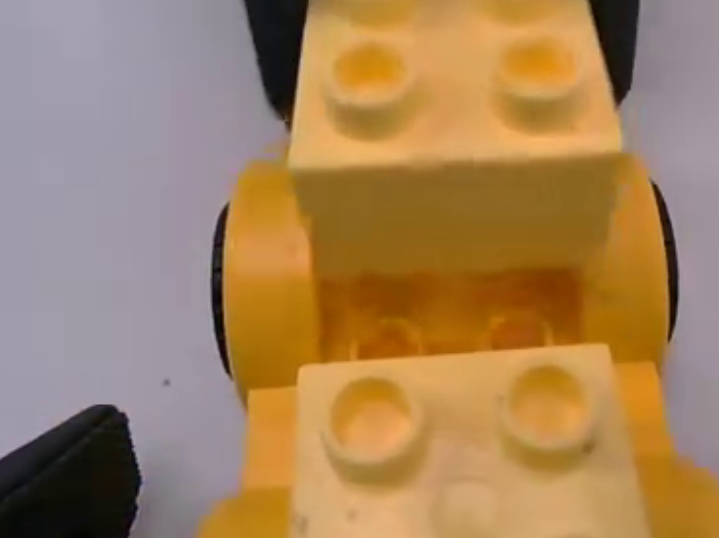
How long is a straight line from the fingertips to the paler yellow block at (458, 134), in m? Number only. 0.041
